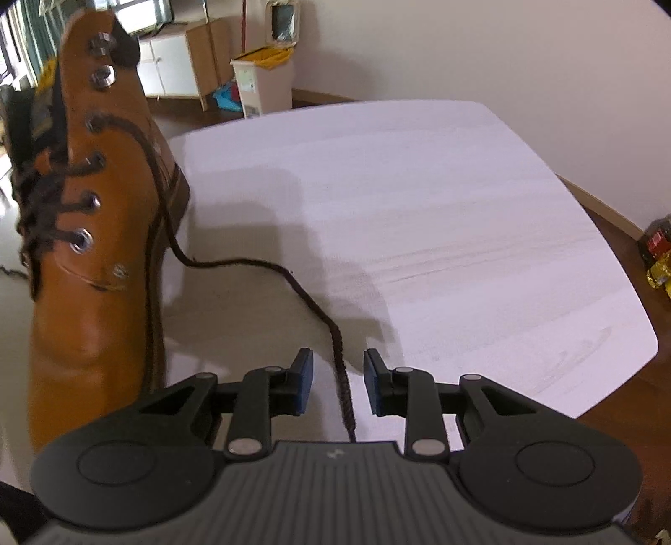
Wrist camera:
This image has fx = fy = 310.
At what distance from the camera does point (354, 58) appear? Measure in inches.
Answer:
53.5
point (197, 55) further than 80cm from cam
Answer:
yes
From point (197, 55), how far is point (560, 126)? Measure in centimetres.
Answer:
205.6
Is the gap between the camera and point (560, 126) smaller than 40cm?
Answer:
no
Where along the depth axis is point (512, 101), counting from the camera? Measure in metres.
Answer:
1.158
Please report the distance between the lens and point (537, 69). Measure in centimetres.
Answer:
94.4
